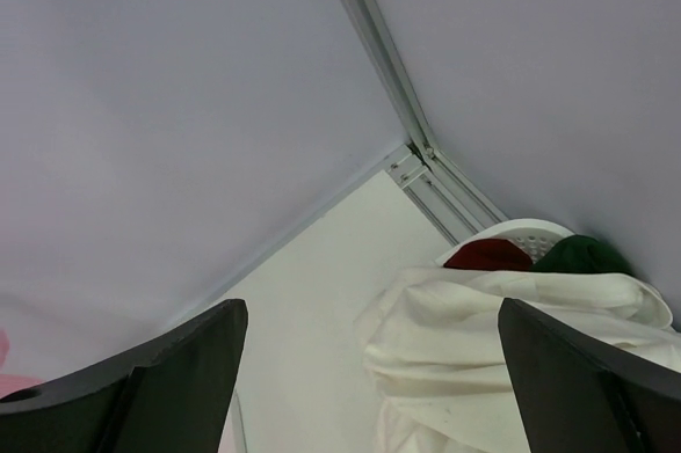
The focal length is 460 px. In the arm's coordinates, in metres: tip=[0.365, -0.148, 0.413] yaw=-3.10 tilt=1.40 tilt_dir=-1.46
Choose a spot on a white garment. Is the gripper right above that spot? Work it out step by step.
White garment: pixel (456, 328)
Spot straight below the gripper: (492, 417)
Offset right in the picture ≈ -0.021 m
Offset up in the picture ≈ 0.074 m
Picture right, in the arm's axes = (cos(yaw), sin(yaw)) = (cos(-3.10), sin(-3.10)) = (-0.999, -0.042)
Picture up, in the arm's axes = (-sin(yaw), cos(yaw)) = (0.042, -0.999)
Move = offset right * picture right + offset up * picture up = -0.021 * (-0.999, -0.042) + 0.074 * (0.042, -0.999) = (0.024, -0.073) m
New position = tip + move = (0.365, -0.148) + (0.024, -0.073) = (0.389, -0.221) m
Length of the move = sqrt(0.024^2 + (-0.073)^2) = 0.077 m
Lined up (within 0.02 m)? 0.077 >= 0.02, so no
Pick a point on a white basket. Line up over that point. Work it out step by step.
White basket: pixel (522, 231)
Spot straight below the gripper: (492, 417)
Offset right in the picture ≈ 0.044 m
Offset up in the picture ≈ 0.201 m
Picture right, in the arm's axes = (cos(yaw), sin(yaw)) = (cos(-3.10), sin(-3.10)) = (-0.999, -0.042)
Picture up, in the arm's axes = (-sin(yaw), cos(yaw)) = (0.042, -0.999)
Move = offset right * picture right + offset up * picture up = 0.044 * (-0.999, -0.042) + 0.201 * (0.042, -0.999) = (-0.036, -0.203) m
New position = tip + move = (0.365, -0.148) + (-0.036, -0.203) = (0.329, -0.351) m
Length of the move = sqrt((-0.036)^2 + (-0.203)^2) = 0.206 m
Lined up to begin with (within 0.02 m)? 0.206 >= 0.02, so no
